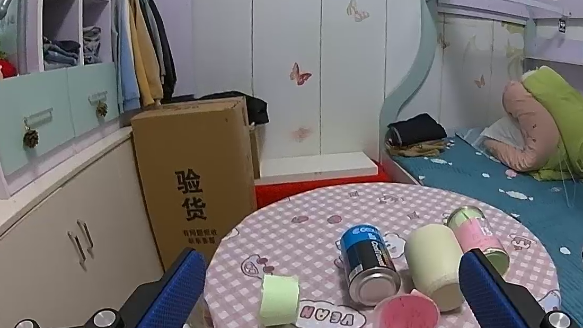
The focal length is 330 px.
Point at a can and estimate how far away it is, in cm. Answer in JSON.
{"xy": [374, 278], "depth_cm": 36.5}
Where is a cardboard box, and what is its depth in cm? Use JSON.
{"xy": [192, 150], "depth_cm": 113.8}
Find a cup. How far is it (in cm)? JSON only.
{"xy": [404, 319], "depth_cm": 28.2}
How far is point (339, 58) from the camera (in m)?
1.844
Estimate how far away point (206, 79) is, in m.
1.730
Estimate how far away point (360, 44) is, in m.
1.839
